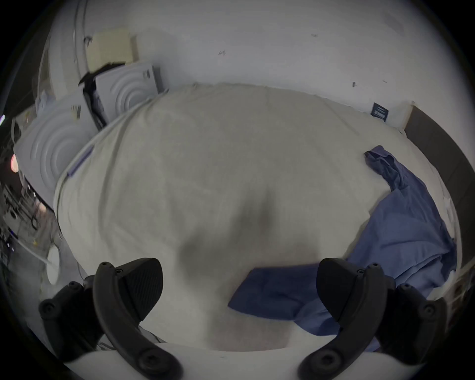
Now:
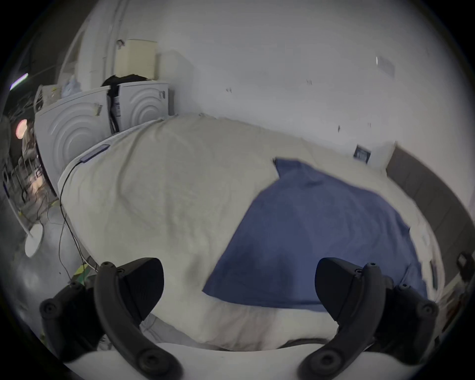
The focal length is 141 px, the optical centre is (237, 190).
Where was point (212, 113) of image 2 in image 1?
[206, 81]
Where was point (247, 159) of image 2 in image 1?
[261, 128]
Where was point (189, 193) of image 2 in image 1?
[195, 191]
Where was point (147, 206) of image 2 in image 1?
[144, 223]
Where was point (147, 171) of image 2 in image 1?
[138, 169]
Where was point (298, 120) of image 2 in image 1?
[307, 77]
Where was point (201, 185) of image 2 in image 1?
[209, 177]
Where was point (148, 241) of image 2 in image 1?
hidden
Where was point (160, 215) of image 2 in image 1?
[162, 234]
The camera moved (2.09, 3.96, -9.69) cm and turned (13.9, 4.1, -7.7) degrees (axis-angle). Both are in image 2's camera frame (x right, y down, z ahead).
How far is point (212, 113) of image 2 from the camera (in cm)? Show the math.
Match in image 1: (206, 81)
Lens distortion: too large to triangulate
Depth by eye ≈ 120.1 cm
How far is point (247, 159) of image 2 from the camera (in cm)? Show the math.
Match in image 1: (261, 128)
Lens distortion: too large to triangulate
Depth by eye ≈ 47.8 cm
